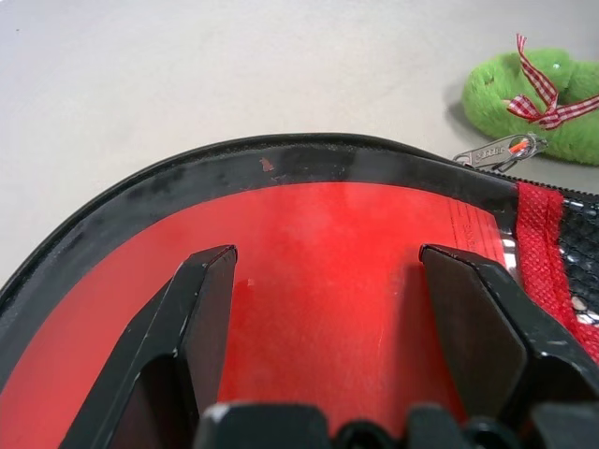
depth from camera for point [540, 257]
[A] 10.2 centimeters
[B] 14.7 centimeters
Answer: A
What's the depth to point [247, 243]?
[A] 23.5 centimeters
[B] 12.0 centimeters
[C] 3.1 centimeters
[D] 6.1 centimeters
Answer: B
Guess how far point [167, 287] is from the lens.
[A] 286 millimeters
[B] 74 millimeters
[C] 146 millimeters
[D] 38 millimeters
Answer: B
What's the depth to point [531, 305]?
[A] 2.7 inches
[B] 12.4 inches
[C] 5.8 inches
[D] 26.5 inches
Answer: A
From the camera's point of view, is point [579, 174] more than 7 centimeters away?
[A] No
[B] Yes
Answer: B
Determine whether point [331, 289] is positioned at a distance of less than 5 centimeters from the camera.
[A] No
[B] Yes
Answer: A
